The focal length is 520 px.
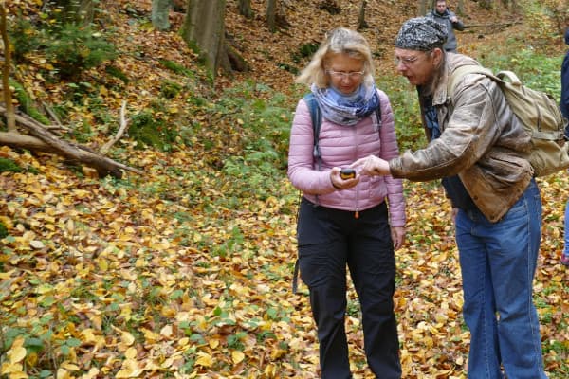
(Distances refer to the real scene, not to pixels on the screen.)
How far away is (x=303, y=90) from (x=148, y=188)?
867cm

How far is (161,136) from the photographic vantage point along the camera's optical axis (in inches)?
342

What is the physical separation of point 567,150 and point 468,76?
76 cm

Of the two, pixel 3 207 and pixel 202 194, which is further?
pixel 202 194

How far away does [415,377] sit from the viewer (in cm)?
392

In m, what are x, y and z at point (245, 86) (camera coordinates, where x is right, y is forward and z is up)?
(-0.98, 12.94, 2.57)

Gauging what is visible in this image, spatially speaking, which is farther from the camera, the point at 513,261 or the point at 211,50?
the point at 211,50

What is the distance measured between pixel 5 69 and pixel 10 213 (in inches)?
78.9

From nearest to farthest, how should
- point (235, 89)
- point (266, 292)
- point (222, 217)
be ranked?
point (266, 292) < point (222, 217) < point (235, 89)

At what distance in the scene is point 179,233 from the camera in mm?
6137

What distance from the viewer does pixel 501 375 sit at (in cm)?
324

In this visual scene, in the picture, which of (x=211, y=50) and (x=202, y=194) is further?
(x=211, y=50)

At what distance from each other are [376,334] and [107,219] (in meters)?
3.74

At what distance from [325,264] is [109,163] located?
470 cm

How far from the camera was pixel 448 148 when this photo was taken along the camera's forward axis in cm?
255

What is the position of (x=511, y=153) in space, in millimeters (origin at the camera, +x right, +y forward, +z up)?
(1198, 2729, 188)

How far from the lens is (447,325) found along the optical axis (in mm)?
4664

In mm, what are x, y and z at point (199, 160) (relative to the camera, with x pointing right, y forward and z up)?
(-1428, 8703, 487)

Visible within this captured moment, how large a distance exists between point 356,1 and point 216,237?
75.5ft

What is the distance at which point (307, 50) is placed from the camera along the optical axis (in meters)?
18.9

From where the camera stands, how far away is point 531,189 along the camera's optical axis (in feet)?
9.43

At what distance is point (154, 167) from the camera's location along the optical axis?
7.79m

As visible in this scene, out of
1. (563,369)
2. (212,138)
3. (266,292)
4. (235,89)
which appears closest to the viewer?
(563,369)
